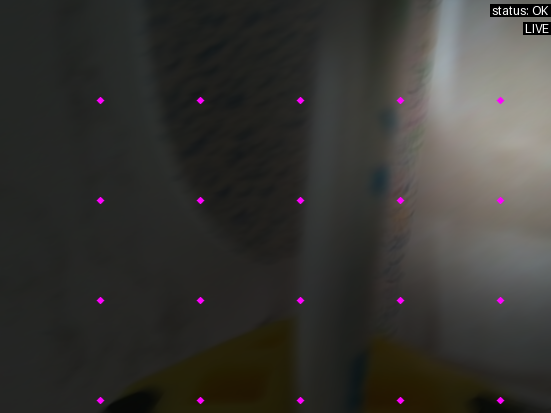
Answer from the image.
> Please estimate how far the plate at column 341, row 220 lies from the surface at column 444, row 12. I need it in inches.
16.1 inches
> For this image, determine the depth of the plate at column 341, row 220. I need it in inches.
2.0 inches
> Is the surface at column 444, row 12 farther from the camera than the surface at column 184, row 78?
Yes
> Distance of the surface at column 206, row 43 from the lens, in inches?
7.6 inches
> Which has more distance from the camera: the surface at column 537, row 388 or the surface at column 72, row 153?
The surface at column 537, row 388
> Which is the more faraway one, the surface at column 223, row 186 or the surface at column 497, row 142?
The surface at column 497, row 142
